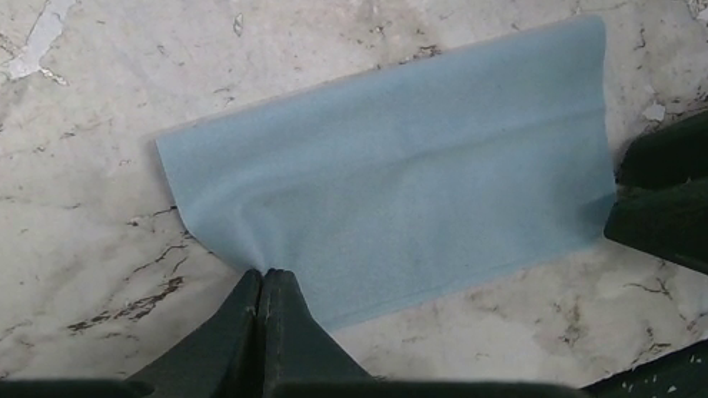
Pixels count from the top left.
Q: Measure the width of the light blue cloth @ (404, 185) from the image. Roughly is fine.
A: Around 7 centimetres
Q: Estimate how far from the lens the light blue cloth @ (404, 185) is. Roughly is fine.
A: Around 16 centimetres
